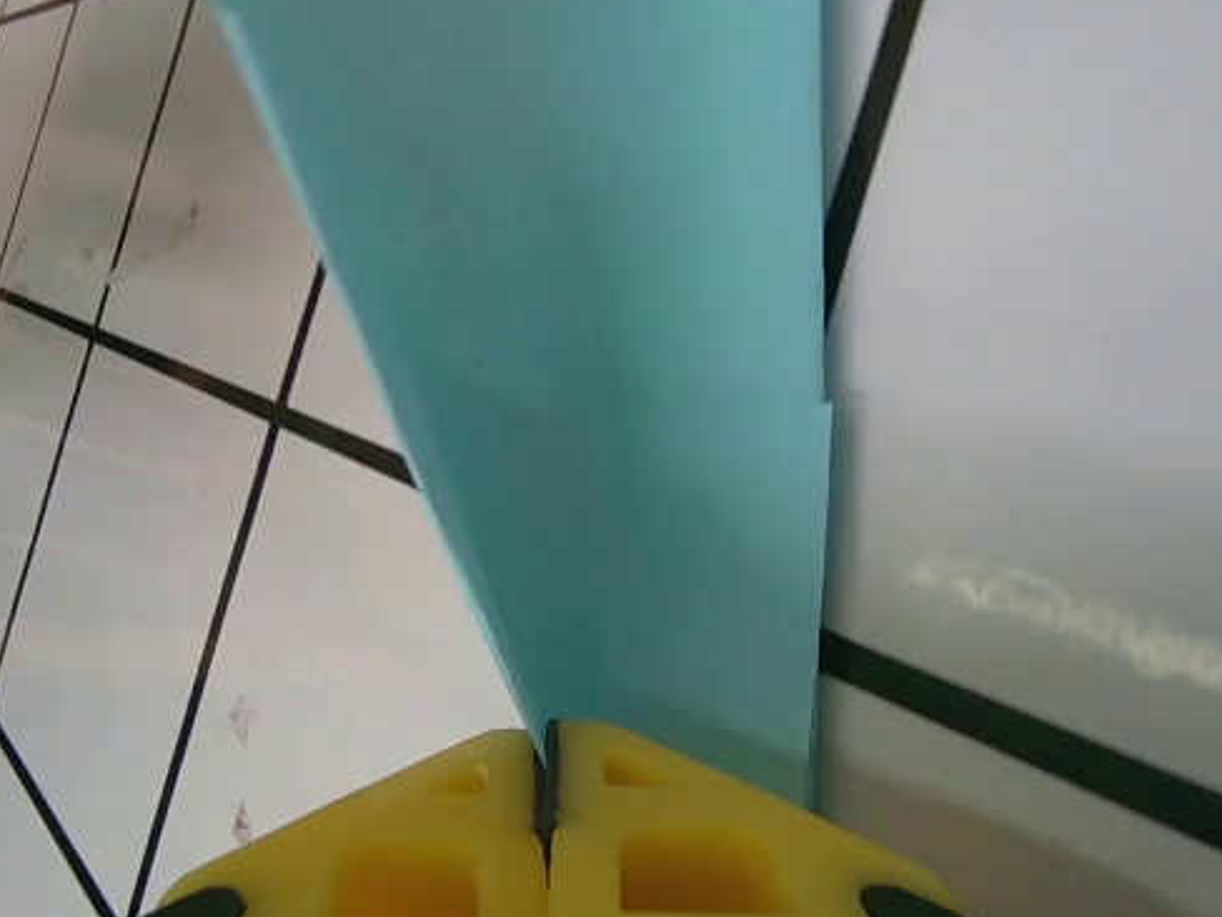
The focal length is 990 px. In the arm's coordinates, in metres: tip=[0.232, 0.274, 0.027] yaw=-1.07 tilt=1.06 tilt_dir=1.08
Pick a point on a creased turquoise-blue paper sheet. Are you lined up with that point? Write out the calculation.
Creased turquoise-blue paper sheet: pixel (532, 51)
Spot straight below the gripper: (666, 782)
Gap right in the picture ≈ -0.002 m
Gap up in the picture ≈ 0.088 m
Picture right, in the arm's axes = (cos(yaw), sin(yaw)) = (cos(-1.07), sin(-1.07)) = (0.480, -0.877)
Picture up, in the arm's axes = (-sin(yaw), cos(yaw)) = (0.877, 0.480)
Move = gap right × picture right + gap up × picture up = -0.002 × (0.480, -0.877) + 0.088 × (0.877, 0.480) = (0.076, 0.044) m
Target = tip + move = (0.232, 0.274) + (0.076, 0.044) = (0.308, 0.318) m
Length of the move = √(0.076² + 0.044²) = 0.088 m
Lined up (within 0.02 m)? 0.088 ≥ 0.02, so no
